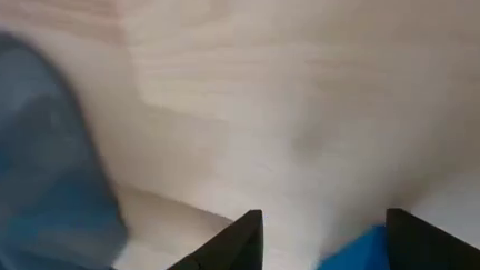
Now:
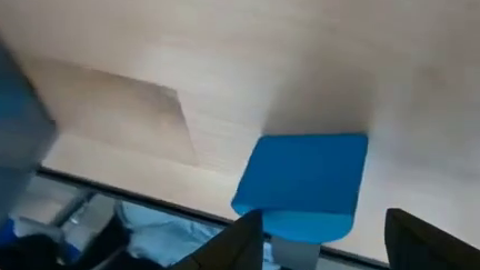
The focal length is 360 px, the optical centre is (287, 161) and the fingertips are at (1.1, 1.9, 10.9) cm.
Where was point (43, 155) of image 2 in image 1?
[114, 257]
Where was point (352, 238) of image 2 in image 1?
out of view
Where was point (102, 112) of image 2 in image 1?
[167, 227]
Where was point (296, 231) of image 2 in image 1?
out of view
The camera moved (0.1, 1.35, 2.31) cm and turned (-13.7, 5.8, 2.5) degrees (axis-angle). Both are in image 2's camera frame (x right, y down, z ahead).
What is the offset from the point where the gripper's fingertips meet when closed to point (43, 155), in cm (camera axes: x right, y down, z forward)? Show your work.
Same point in image 1: (114, 257)
Lens distortion: small
Without the rotation = (114, 257) rotated by (13.7, -5.8, -2.5) degrees = (77, 180)
Shift in x = 77 - 43 = 34 px
Pixels from centre = 77 - 287 = -210 px
Depth = (focal length * move right - pixels from centre * move ahead) / shift = (360 * 0.1 - (-210) * 2.31) / 34 = (36 - (-485.1)) / 34 = 521.1 / 34 = 15.3 cm
Right of the camera = (x - centre x) * depth / focal length = (43 - 287) * 15.3 / 360 = -10.4 cm
Down from the camera = (y - centre y) * depth / focal length = (155 - 161) * 15.3 / 360 = -0.3 cm
Offset = (right, down, depth) - fingertips = (-10.4, -0.3, 15.3) - (1.1, 1.9, 10.9) = (-11.5, -2.2, 4.4) cm
Between the fingers? no
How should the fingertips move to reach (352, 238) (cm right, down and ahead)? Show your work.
Same point in image 1: out of view, so can't triangulate
Depth by eye ~ 17.1 cm
Right of the camera = (x - centre x) * depth / focal length = (352 - 287) * 17.1 / 360 = 3.1 cm
Down from the camera = (y - centre y) * depth / focal length = (238 - 161) * 17.1 / 360 = 3.7 cm
Offset = (right, down, depth) - fingertips = (3.1, 3.7, 17.1) - (1.1, 1.9, 10.9) = (2.0, 1.8, 6.2) cm
Between the fingers? no
